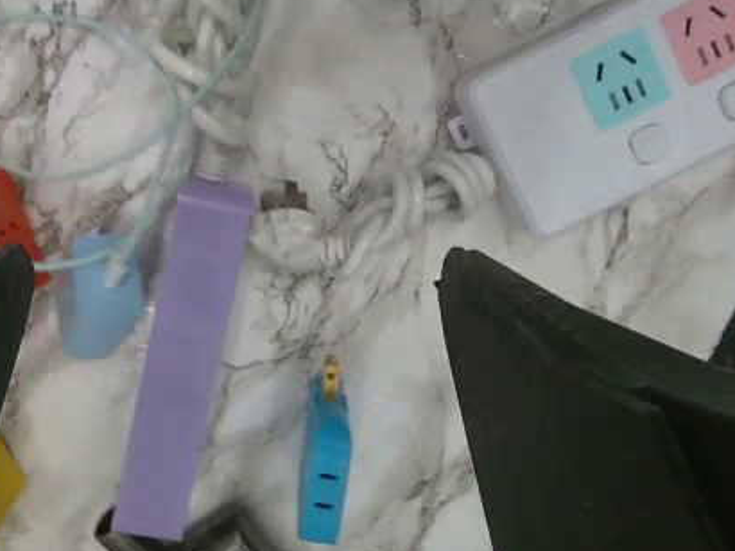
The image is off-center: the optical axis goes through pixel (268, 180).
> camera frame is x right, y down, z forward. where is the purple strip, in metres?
(-0.034, 0.069, 0.282)
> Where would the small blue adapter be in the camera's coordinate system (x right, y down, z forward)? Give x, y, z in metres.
(0.022, 0.117, 0.283)
